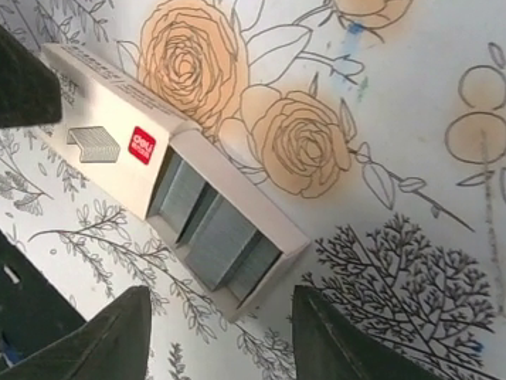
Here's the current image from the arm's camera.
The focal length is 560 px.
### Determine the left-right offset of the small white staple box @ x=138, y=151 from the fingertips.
left by 2.3 cm

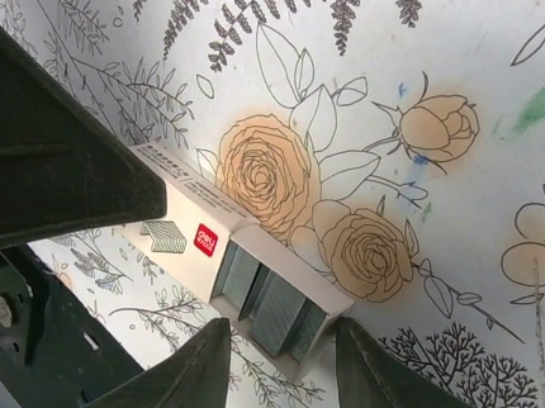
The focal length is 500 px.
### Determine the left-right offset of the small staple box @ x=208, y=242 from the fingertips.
left by 2.3 cm

